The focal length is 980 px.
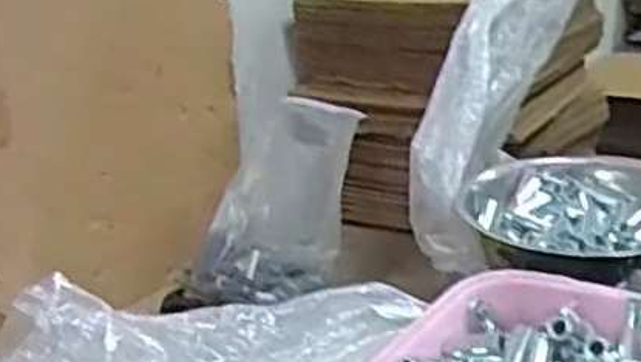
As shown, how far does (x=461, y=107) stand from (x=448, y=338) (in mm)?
388

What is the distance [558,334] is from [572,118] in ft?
3.002

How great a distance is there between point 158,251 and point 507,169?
17.40 inches

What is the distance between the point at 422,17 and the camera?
1.365 metres

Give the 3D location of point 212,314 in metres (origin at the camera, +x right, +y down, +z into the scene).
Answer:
(-0.085, 0.105, 0.775)

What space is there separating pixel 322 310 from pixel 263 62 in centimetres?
64.3

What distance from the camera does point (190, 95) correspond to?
1260 millimetres

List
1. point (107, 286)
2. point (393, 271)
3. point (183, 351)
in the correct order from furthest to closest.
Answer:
1. point (393, 271)
2. point (107, 286)
3. point (183, 351)

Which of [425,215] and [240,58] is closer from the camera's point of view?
[425,215]

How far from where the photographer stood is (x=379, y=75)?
1.375 metres

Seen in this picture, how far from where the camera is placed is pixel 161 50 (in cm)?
120.8

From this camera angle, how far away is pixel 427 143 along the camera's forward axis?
3.447 feet

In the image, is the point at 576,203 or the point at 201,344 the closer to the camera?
the point at 201,344

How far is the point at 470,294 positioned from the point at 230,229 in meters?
0.485

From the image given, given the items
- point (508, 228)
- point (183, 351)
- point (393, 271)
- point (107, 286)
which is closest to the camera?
point (183, 351)

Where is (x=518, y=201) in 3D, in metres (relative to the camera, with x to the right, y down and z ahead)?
(0.218, 0.023, 1.071)

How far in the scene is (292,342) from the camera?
2.585 feet

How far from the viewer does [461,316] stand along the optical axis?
0.746m

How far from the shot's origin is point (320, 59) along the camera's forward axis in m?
1.420

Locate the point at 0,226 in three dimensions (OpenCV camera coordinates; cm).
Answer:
(-33.8, 4.8, 104.5)

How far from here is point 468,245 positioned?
1.027 metres

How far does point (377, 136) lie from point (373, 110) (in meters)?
0.041

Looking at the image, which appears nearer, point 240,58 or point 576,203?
point 576,203
